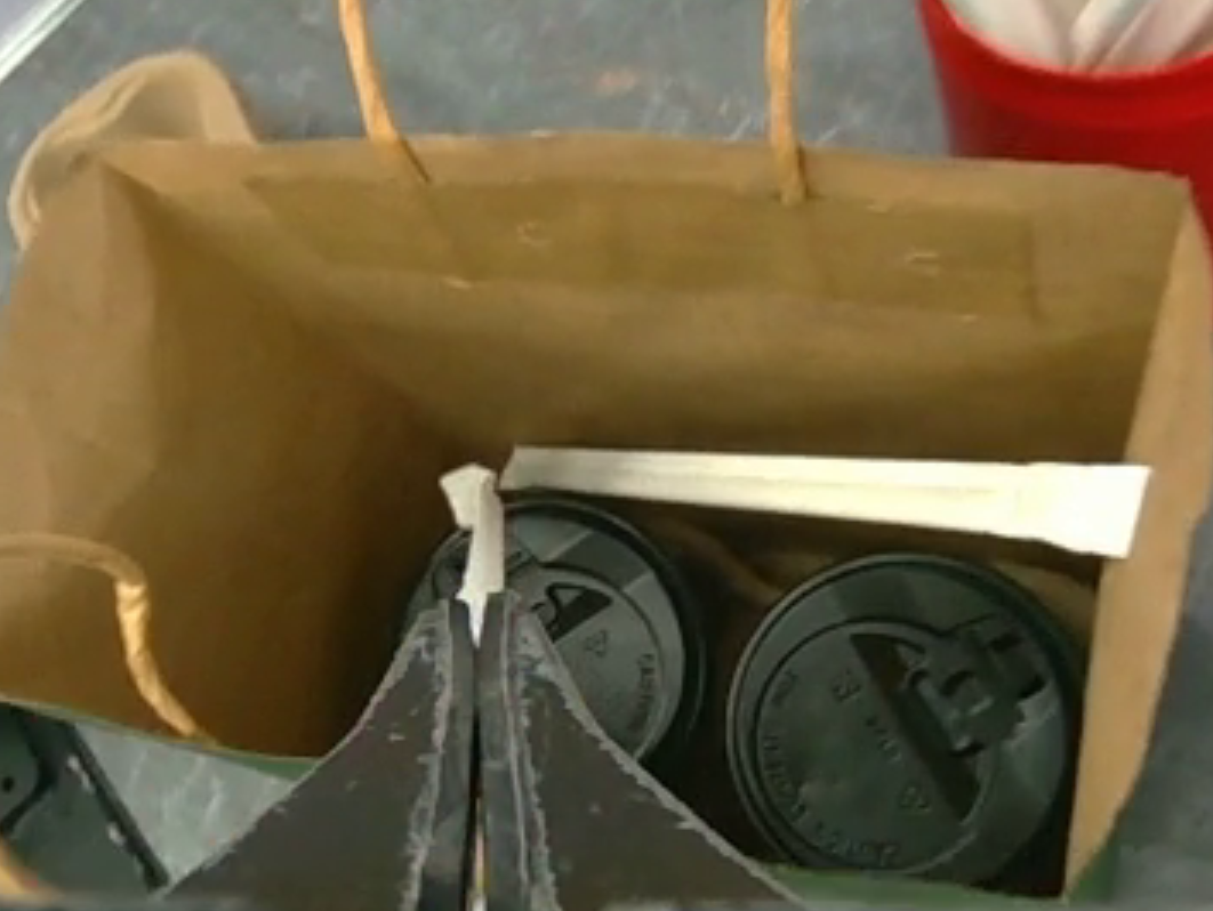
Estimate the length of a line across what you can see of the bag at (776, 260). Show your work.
Physical size ≈ 22.4 cm
Opposite edges: (18, 275), (1203, 252)
Apparent size = √((1203 − 18)² + (275 − 252)²) = 1185 px
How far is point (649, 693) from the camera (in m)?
0.386
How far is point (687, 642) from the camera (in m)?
0.386
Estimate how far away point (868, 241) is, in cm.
26.1
